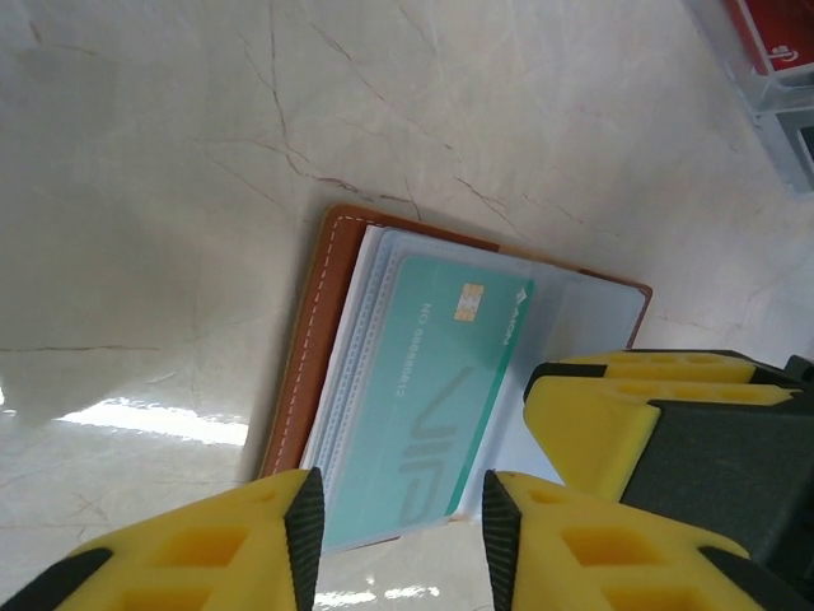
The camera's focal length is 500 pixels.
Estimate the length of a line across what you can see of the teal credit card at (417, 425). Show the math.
Actual size ≈ 8.7 cm
Edges: (382, 535), (470, 266)
Size in pixels = √((470 − 382)² + (535 − 266)²) = 283 px
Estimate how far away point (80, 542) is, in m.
0.11
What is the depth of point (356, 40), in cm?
10.9
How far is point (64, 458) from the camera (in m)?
0.10
